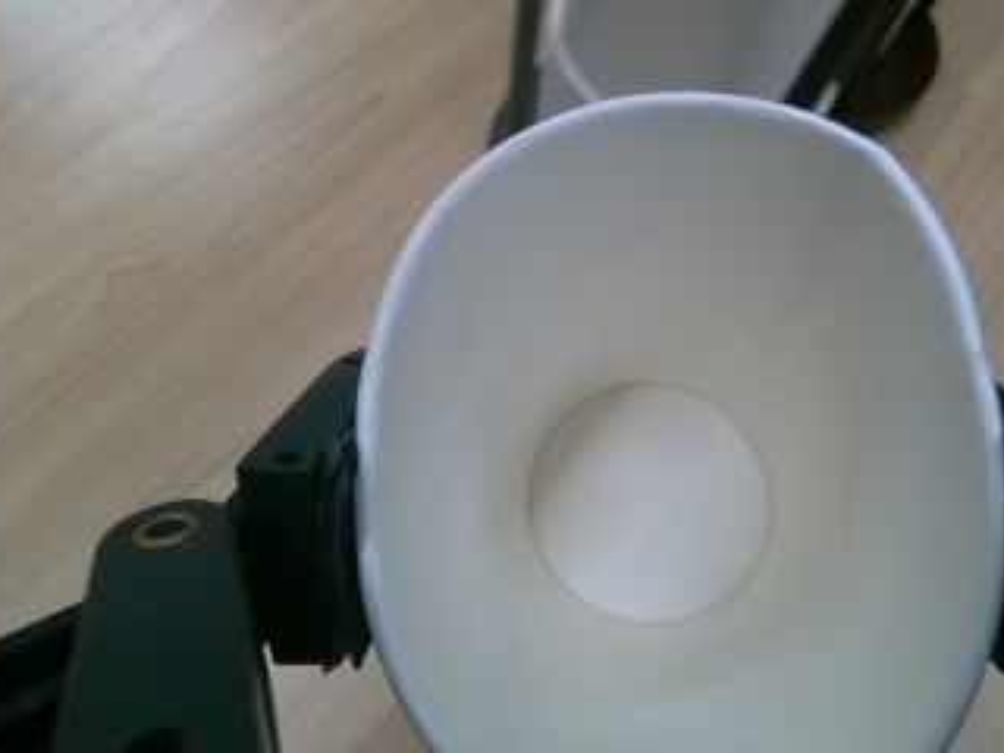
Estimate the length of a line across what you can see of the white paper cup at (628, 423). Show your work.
Actual span ≈ 6.9 cm
Endpoints: (359, 423), (999, 423)
Span in pixels = 999 − 359 = 640 px
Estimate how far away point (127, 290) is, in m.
0.20
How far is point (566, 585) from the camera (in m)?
0.14
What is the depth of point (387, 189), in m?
0.22
